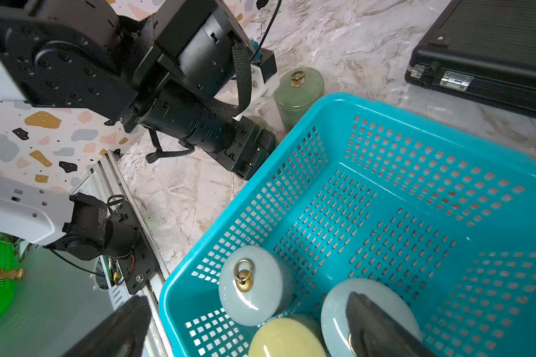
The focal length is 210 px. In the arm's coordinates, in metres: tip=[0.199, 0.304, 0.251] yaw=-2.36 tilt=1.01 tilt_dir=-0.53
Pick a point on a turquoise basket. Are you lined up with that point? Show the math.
Turquoise basket: pixel (381, 196)
Where the gripper would land, going straight down: (314, 307)
Gap right in the picture: about 0.113 m
Gap up in the picture: about 0.133 m
Picture right, in the arm's axes = (cos(yaw), sin(yaw)) = (cos(-2.36), sin(-2.36)) = (-0.710, -0.704)
Picture up, in the arm's axes = (-sin(yaw), cos(yaw)) = (0.704, -0.710)
Move = gap right * picture right + gap up * picture up = 0.113 * (-0.710, -0.704) + 0.133 * (0.704, -0.710) = (0.013, -0.174) m
Target = tip + move = (0.199, 0.304) + (0.013, -0.174) = (0.212, 0.130) m
Length of the move = sqrt(0.013^2 + (-0.174)^2) = 0.174 m
Lined up (within 0.02 m)? 0.174 >= 0.02, so no
